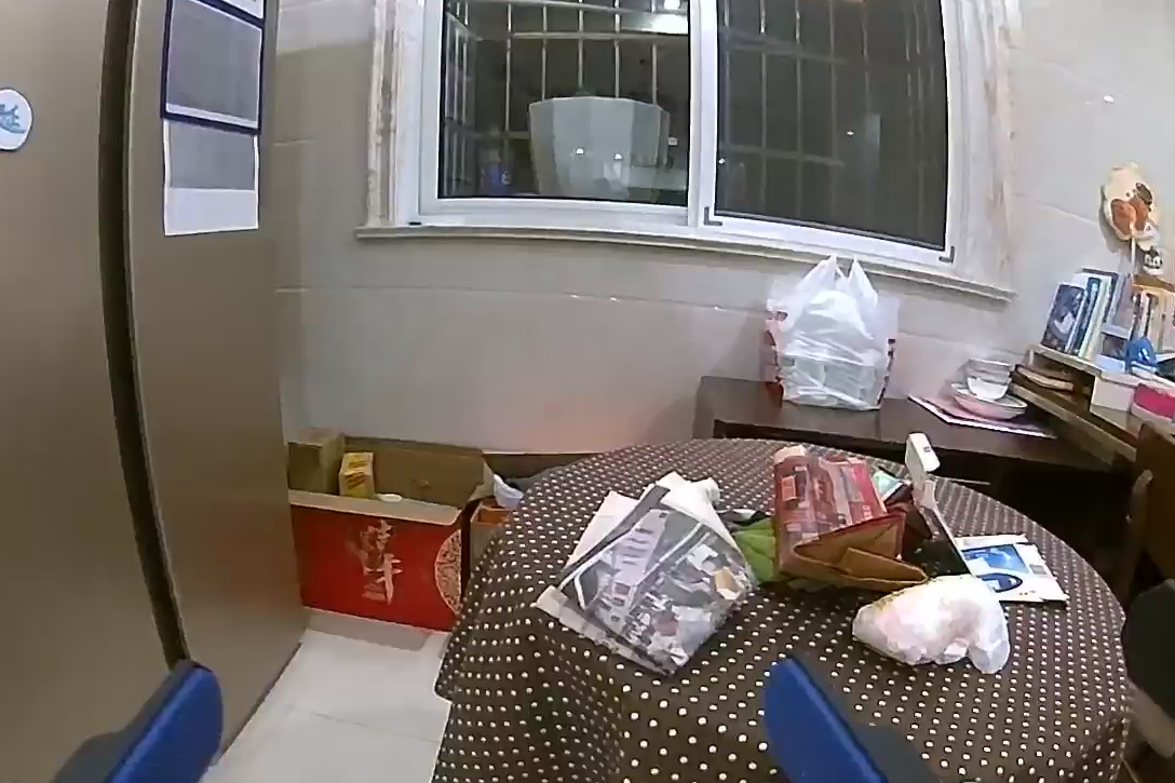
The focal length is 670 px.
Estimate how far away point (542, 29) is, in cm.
138.9
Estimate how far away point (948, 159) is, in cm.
121.5
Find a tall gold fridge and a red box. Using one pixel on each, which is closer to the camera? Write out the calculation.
Tall gold fridge: pixel (0, 266), depth ≈ 56.5 cm
Red box: pixel (372, 558), depth ≈ 154.0 cm
Depths: 56.5 < 154.0
Closer to the camera: tall gold fridge
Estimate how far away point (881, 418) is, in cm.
115.3
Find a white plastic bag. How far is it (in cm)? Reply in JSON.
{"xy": [935, 622], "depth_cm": 31.2}
